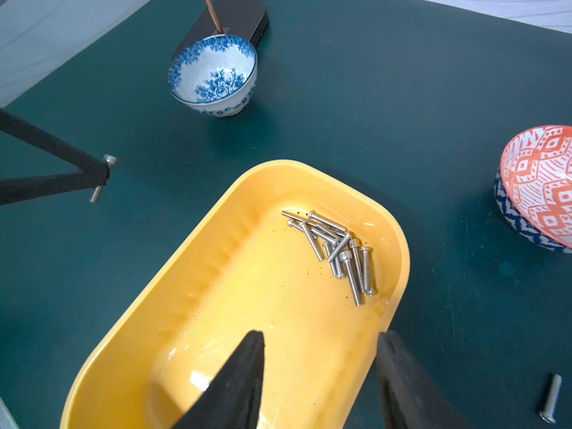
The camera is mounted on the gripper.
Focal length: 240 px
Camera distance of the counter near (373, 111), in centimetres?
32.5
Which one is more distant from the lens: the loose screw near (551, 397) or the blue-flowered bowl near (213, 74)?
blue-flowered bowl
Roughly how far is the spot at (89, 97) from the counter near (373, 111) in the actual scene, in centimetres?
46.7
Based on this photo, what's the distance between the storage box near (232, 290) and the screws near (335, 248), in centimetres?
11.3
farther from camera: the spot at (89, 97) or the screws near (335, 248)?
spot at (89, 97)
